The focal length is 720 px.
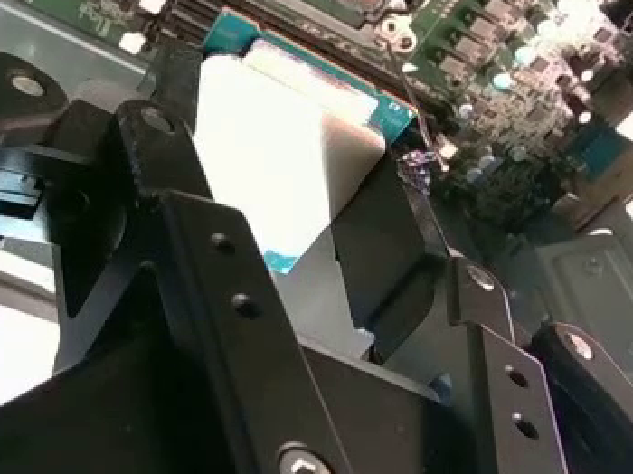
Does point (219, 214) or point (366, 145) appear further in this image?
point (366, 145)

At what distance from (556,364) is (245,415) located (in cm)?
6.6

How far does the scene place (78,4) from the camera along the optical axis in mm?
290

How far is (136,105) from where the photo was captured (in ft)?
0.373

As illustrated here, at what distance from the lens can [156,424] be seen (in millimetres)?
71

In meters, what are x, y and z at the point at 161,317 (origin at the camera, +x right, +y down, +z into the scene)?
(-0.018, 0.009, 0.083)

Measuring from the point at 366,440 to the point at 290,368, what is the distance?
0.048 ft

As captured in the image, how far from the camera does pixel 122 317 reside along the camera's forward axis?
0.302 feet

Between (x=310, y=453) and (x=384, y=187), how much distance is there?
92 millimetres

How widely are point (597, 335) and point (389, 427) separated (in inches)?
9.03

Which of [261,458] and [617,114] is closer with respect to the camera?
[261,458]

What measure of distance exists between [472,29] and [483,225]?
4.43 inches

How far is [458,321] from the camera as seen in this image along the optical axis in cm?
11.3

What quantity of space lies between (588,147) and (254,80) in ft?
0.813

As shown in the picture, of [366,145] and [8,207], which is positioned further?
[366,145]

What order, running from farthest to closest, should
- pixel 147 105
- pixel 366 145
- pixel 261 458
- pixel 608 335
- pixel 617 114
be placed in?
pixel 617 114 > pixel 608 335 > pixel 366 145 > pixel 147 105 > pixel 261 458

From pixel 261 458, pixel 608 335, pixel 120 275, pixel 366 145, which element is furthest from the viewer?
pixel 608 335

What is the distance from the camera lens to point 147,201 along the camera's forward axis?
0.092 m

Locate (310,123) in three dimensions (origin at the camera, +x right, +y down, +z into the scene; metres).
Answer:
(-0.001, -0.024, 0.152)

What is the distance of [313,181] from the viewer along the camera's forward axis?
15.3cm

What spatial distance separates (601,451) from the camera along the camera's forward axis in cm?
10.8

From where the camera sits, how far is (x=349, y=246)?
0.154 metres

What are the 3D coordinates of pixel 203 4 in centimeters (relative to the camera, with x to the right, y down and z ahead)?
(-4.7, -9.8, 29.2)
